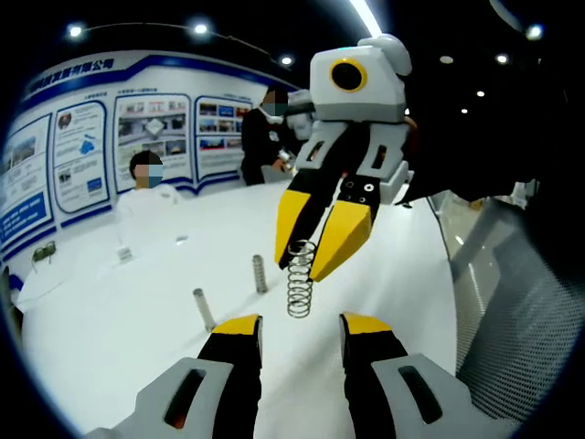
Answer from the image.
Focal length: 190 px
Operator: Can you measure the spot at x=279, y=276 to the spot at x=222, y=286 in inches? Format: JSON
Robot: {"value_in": 3.6}
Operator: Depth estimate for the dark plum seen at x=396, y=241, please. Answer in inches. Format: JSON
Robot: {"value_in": null}
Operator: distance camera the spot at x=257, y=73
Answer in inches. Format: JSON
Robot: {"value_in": 91.2}
